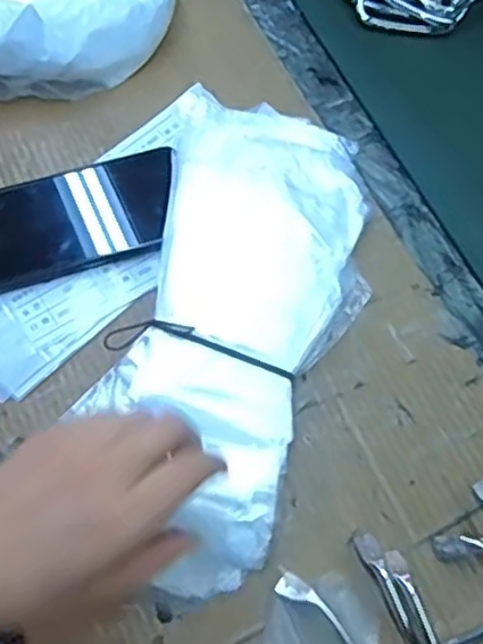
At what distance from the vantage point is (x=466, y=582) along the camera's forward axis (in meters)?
0.448

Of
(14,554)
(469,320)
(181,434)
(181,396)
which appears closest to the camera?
(14,554)

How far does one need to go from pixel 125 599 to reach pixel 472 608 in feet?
0.660

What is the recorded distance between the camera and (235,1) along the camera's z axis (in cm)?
60.2

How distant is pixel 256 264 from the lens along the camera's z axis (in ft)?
1.592

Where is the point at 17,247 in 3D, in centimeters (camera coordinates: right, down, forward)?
(-15.5, -5.3, 51.1)

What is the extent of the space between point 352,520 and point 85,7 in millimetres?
404

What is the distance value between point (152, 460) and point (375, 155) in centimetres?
30.6

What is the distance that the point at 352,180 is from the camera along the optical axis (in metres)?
0.527

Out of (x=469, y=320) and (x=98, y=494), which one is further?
(x=469, y=320)

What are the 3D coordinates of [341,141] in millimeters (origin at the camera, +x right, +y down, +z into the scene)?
(76, -138, 549)

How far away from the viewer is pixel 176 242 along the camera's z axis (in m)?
0.491

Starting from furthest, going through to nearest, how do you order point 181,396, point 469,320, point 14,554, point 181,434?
point 469,320, point 181,396, point 181,434, point 14,554

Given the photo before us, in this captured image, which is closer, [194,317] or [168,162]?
[194,317]

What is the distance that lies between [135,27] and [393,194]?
0.234 m

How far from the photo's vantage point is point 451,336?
501 mm

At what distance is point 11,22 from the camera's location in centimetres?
51.4

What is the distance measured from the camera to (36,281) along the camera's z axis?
50.9 centimetres

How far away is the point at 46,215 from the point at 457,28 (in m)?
0.374

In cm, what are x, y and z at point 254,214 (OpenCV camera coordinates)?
(0.9, -7.4, 49.5)

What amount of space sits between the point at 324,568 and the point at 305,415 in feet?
0.301

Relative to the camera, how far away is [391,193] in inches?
21.22
